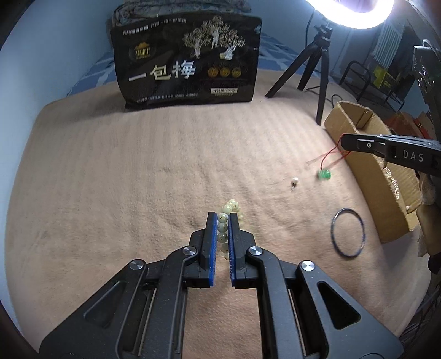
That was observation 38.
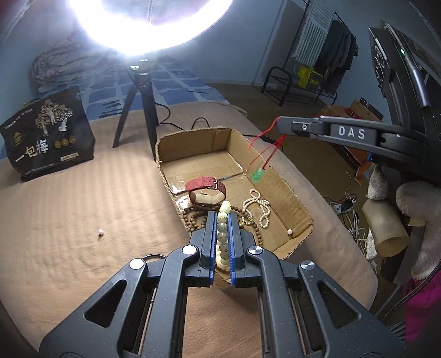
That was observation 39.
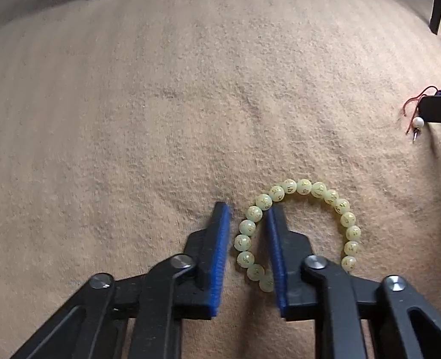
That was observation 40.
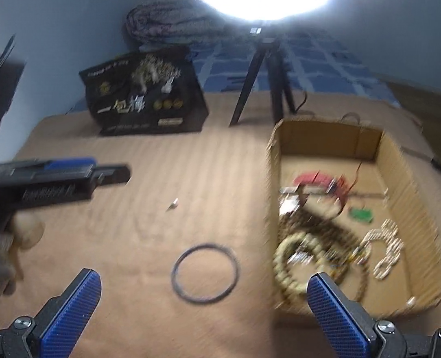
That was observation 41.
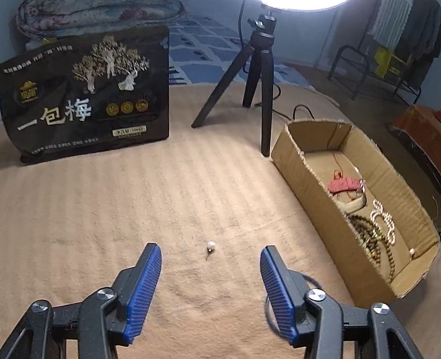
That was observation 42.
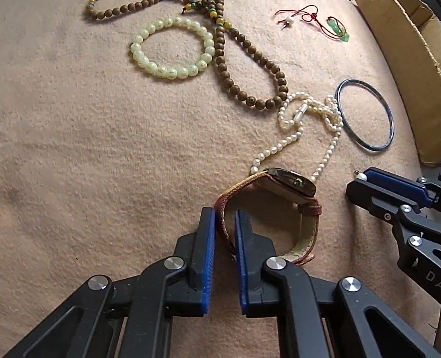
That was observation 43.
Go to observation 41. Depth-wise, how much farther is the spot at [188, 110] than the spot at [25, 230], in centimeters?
approx. 29.0 centimetres
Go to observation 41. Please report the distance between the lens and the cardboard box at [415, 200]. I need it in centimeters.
approx. 22.1 centimetres
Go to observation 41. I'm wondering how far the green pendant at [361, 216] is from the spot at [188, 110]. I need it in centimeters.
approx. 32.6 centimetres
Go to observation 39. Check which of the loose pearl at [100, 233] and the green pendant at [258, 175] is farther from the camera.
the green pendant
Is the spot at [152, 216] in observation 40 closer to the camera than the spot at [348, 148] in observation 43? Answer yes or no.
yes
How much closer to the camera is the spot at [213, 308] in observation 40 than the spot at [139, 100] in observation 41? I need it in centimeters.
37.6 centimetres
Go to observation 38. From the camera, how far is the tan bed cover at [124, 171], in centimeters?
approx. 19.0 centimetres
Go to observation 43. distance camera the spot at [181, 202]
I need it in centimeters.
approx. 13.3 centimetres
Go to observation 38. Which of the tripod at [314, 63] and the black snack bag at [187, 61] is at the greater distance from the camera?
the tripod
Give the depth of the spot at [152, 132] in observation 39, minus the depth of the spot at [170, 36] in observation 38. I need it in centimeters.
11.8 centimetres
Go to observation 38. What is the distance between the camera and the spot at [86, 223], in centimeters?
approx. 14.6 centimetres
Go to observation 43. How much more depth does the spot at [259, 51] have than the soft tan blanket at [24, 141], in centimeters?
approx. 5.4 centimetres
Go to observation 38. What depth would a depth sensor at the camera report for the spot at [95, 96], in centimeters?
approx. 27.4 centimetres
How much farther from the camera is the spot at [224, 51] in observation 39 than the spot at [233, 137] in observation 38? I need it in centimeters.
121.2 centimetres
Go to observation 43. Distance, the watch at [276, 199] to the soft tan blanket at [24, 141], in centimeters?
approx. 16.3 centimetres
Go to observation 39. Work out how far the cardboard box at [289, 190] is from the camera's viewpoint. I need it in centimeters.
approx. 27.1 centimetres
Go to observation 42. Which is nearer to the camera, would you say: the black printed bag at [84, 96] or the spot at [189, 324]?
the spot at [189, 324]
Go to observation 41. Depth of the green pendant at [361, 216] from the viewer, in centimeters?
approx. 27.2 centimetres
